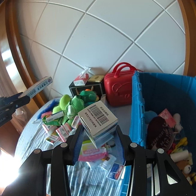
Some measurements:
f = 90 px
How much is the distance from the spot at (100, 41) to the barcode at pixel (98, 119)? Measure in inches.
26.7 inches
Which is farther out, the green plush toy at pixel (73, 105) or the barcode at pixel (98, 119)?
the green plush toy
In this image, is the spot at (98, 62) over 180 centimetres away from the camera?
no
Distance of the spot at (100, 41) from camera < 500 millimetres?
no
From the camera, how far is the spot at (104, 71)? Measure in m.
0.748 metres
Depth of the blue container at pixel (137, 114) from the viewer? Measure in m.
0.231 metres
